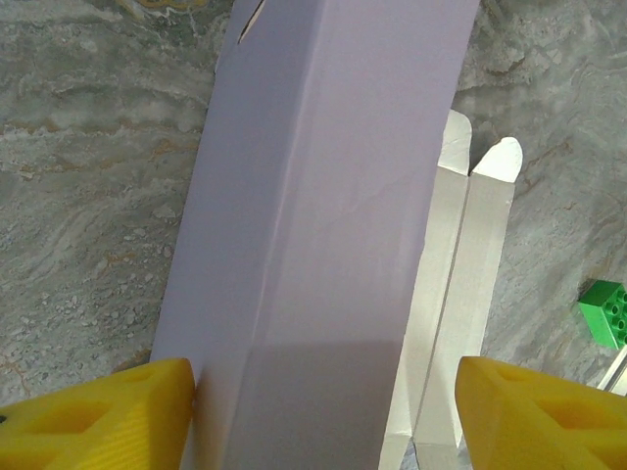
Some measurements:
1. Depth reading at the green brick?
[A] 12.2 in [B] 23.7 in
[A] 12.2 in
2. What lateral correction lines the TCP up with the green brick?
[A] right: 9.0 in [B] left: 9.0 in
[A] right: 9.0 in
